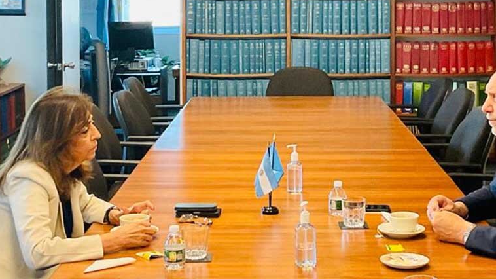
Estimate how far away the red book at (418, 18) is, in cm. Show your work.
Edges: (417, 3), (417, 33)
Actual size ~ 26.4 cm
Apparent size = 33 - 3 = 30 px
Focal length ~ 820 px
Depth = focal length * actual size / apparent size = 820 * 26.4 / 30 = 721.6 cm
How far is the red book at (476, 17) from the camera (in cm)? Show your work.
Edges: (476, 2), (476, 33)
Actual size ~ 27.1 cm
Apparent size = 33 - 2 = 31 px
Depth = focal length * actual size / apparent size = 820 * 27.1 / 31 = 716.8 cm
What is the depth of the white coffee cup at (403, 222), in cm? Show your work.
Edges: (388, 220), (418, 223)
Actual size ~ 9.2 cm
Apparent size = sqrt((418 - 388)**2 + (223 - 220)**2) = 30 px
Depth = focal length * actual size / apparent size = 820 * 9.2 / 30 = 251.5 cm
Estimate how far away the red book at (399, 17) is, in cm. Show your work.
Edges: (399, 2), (399, 33)
Actual size ~ 27.0 cm
Apparent size = 33 - 2 = 31 px
Depth = focal length * actual size / apparent size = 820 * 27.0 / 31 = 714.2 cm
